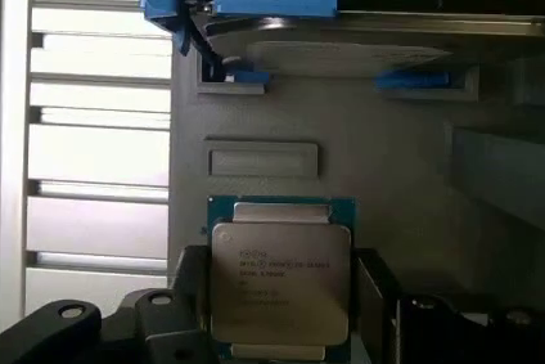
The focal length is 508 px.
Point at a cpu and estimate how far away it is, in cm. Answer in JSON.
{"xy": [279, 274], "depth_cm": 14.4}
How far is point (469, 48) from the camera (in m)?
0.142
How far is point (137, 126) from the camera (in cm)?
26.9
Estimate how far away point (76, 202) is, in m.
0.272
